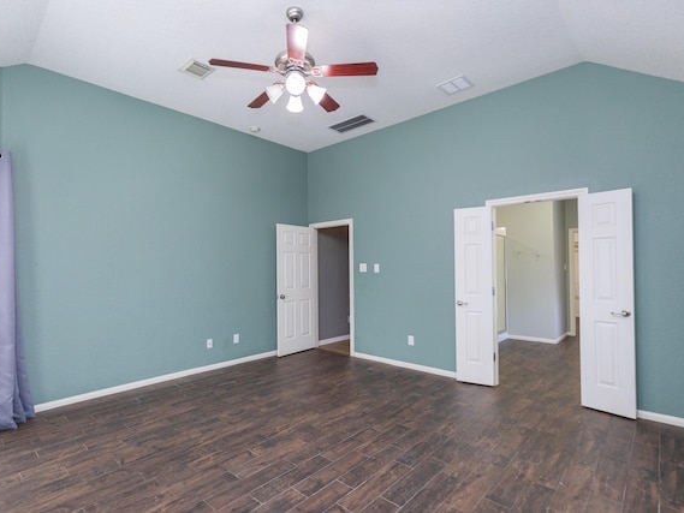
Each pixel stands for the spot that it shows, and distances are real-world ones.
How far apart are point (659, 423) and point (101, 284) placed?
214 inches

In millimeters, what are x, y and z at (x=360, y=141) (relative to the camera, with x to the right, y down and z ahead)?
(268, -1748, 5448)

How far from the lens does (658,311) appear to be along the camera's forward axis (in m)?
3.24

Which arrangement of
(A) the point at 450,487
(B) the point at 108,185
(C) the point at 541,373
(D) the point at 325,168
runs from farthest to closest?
1. (D) the point at 325,168
2. (C) the point at 541,373
3. (B) the point at 108,185
4. (A) the point at 450,487

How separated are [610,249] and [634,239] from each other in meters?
0.20

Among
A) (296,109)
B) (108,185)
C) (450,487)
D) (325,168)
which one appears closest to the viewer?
(450,487)

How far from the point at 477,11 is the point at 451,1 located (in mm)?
260

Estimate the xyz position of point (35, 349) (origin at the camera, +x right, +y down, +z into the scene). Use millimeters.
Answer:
(-2911, 879, 3294)

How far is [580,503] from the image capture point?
212 cm

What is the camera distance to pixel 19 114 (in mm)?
3254

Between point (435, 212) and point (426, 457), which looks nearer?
point (426, 457)

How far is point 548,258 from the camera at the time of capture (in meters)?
6.32

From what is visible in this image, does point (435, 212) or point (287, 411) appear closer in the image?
point (287, 411)

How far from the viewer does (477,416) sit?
332 centimetres

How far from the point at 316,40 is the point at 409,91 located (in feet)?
4.62

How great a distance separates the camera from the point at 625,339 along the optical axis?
10.8 feet

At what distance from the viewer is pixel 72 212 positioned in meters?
3.57

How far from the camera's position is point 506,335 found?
6762 millimetres

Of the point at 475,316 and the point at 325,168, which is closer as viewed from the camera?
the point at 475,316

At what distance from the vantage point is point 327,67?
103 inches

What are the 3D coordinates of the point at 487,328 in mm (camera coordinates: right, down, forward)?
(1636, 814, 4114)

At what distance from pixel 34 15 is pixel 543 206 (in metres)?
7.06

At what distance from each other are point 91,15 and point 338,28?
6.27 ft
